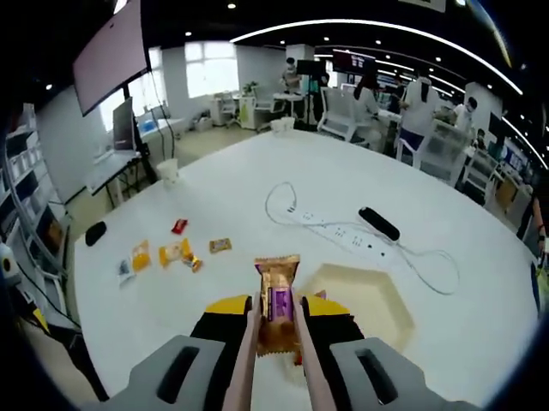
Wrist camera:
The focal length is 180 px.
more remote of the container at [369, 294] and the worktop at [257, 205]: the worktop
distance from camera to the spot at pixel [202, 114]: 411.8 cm
the snack at [275, 301]/the spot at pixel [284, 199] farther from lens: the spot at pixel [284, 199]
depth at the spot at pixel [260, 188]: 50.5 cm
the spot at pixel [413, 283] or the spot at pixel [362, 144] in front: the spot at pixel [413, 283]
